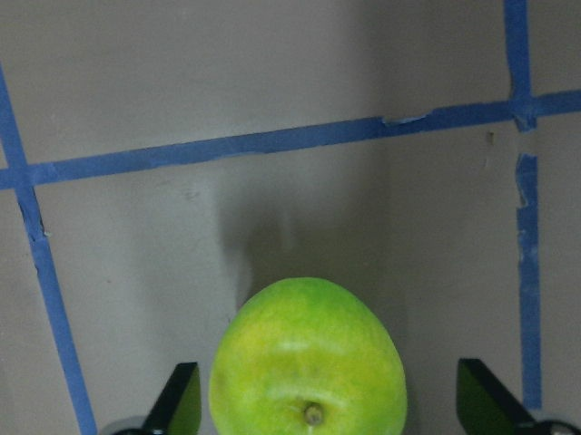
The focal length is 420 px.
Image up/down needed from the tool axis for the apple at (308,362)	up
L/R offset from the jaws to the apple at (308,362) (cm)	0.7 to the left
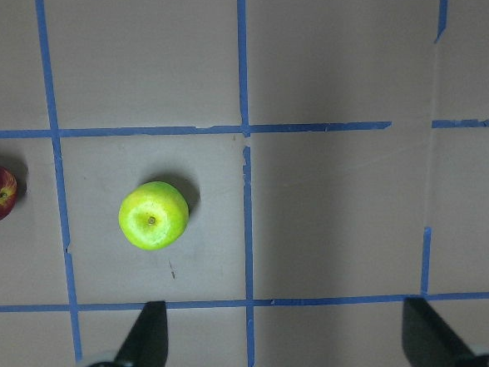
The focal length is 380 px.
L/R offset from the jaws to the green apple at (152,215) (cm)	12.9 to the left
